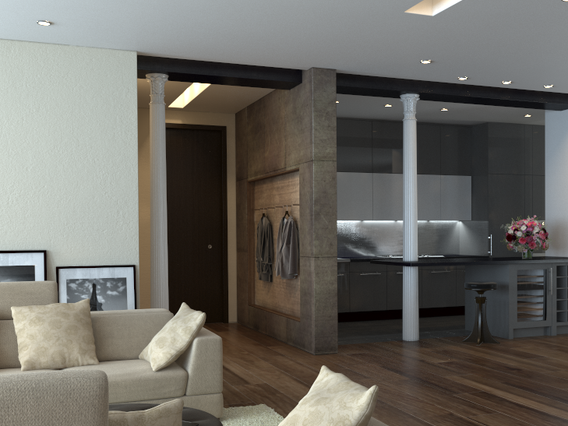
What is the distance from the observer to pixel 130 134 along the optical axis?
6.59 metres

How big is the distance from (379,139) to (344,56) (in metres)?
3.81

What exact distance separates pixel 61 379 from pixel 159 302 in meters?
5.52

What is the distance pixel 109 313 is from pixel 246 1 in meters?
2.52

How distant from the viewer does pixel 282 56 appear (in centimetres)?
681

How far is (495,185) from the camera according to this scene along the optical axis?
35.1 ft

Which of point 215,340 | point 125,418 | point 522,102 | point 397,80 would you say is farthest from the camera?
point 522,102

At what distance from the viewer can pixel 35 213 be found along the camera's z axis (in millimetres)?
6283

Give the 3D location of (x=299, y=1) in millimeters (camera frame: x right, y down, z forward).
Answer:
(119, -1573, 5237)

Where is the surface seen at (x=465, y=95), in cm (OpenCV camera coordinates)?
(216, -140, 822)

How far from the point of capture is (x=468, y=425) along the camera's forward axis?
14.5ft

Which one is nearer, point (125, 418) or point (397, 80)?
point (125, 418)

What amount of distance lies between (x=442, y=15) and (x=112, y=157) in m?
3.21

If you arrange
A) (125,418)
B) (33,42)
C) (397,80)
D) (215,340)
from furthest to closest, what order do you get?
(397,80)
(33,42)
(215,340)
(125,418)

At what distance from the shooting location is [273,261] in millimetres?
8728

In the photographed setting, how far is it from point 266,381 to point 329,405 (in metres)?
3.71

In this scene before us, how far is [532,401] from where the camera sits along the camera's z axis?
5034 mm

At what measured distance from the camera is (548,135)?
9410 millimetres

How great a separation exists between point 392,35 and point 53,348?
3786mm

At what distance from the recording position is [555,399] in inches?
200

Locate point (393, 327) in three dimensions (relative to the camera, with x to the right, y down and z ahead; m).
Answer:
(1.48, 1.54, 9.19)

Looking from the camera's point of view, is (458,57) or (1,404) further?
(458,57)

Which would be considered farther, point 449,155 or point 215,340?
point 449,155
